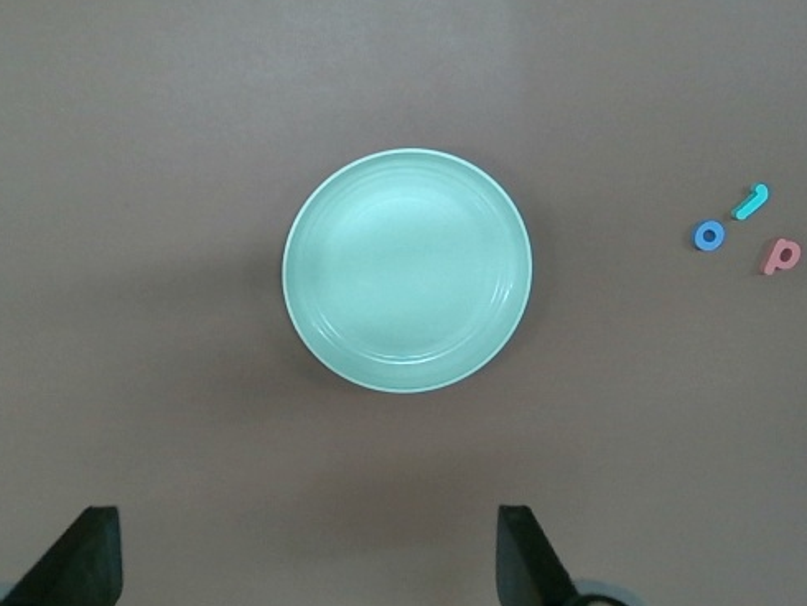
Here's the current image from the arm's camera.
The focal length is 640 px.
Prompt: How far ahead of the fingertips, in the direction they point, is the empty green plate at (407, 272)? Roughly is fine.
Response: Roughly 37 cm.

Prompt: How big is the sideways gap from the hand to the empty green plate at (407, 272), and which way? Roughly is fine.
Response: 6 cm right, approximately.

